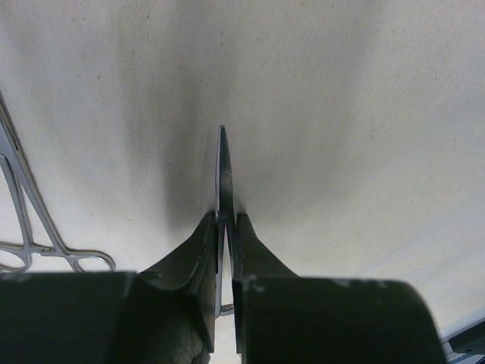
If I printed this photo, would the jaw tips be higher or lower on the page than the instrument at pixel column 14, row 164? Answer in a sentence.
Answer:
In the photo, the jaw tips appear lower than the instrument at pixel column 14, row 164.
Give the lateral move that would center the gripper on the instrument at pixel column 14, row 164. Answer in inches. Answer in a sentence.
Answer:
The lateral offset of the instrument at pixel column 14, row 164 from the gripper fingertips is 3.5 in left.
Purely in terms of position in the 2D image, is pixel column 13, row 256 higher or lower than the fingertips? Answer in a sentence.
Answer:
In the 2D image, pixel column 13, row 256 appears lower than the fingertips.
